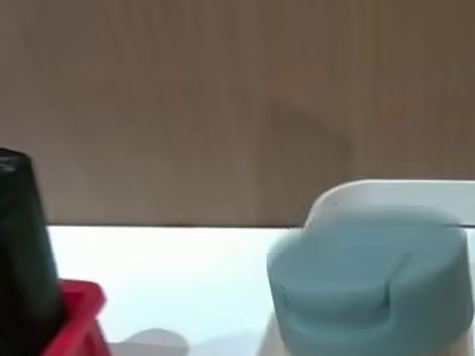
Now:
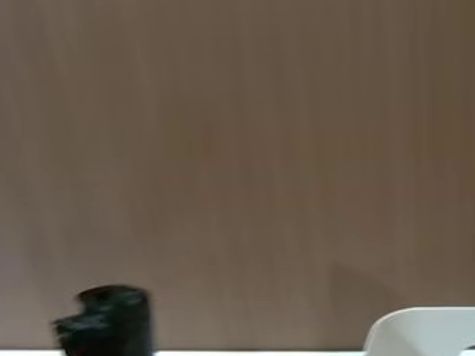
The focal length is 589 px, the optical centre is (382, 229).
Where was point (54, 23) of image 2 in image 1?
out of view
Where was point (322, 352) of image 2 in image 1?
[271, 230]
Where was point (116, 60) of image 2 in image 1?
out of view
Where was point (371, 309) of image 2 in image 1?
[325, 182]
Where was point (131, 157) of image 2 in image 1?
out of view
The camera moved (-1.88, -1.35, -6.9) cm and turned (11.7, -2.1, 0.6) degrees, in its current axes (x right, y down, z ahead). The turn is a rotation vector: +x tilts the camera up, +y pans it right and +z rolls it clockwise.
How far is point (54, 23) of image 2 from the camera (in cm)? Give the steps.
Same point in image 1: out of view, so can't triangulate
Depth ≈ 48.3 cm
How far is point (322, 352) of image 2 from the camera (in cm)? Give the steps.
Same point in image 1: (271, 230)
Lens distortion: small
Without the rotation = (271, 230) rotated by (-11.7, 2.1, -0.6) degrees = (292, 353)
Shift in x = 292 - 322 = -30 px
Pixels from centre = 292 - 382 = -90 px
Depth = (focal length × move right - pixels from centre × move ahead) / shift = (589 × (-1.88) - (-90) × (-6.9)) / (-30) = (-1107.32 - 621) / (-30) = -1728.32 / (-30) = 57.6 cm
